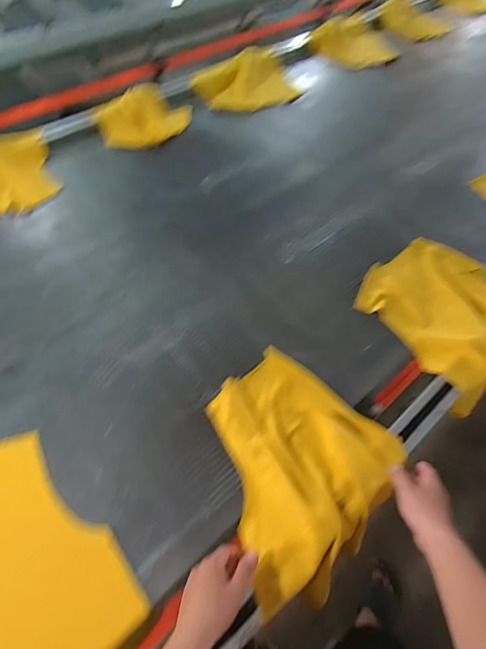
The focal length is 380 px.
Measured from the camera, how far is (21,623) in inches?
23.03

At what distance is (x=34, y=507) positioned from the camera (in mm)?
660

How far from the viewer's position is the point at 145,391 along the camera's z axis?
2.489 ft

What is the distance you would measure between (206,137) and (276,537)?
1141 millimetres

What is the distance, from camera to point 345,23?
161.9cm

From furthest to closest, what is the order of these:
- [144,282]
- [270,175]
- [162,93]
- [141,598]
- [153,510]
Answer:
1. [162,93]
2. [270,175]
3. [144,282]
4. [153,510]
5. [141,598]

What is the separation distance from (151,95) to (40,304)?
864 mm

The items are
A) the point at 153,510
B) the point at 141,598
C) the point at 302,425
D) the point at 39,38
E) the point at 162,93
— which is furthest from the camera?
the point at 39,38

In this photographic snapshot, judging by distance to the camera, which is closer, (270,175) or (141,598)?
(141,598)

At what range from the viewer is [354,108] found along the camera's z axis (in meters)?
1.420

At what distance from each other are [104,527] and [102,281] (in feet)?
1.692

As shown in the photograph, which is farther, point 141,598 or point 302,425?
point 302,425

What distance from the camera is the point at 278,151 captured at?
1228 millimetres

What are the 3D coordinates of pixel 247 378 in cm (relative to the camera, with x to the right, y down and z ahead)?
(0.9, 11.1, 77.8)

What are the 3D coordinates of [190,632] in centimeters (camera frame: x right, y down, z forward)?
(-6.4, 37.6, 47.4)

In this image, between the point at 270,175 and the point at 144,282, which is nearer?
the point at 144,282

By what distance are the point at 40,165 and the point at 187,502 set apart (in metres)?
1.056

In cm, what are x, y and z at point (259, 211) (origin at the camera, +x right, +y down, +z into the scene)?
(4.7, -32.8, 107.7)

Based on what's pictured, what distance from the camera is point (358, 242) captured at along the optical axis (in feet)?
3.211

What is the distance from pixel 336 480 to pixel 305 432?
0.100 meters

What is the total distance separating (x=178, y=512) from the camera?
0.667m

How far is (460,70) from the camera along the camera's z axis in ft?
5.160

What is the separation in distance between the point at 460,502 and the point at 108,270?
5.235 feet
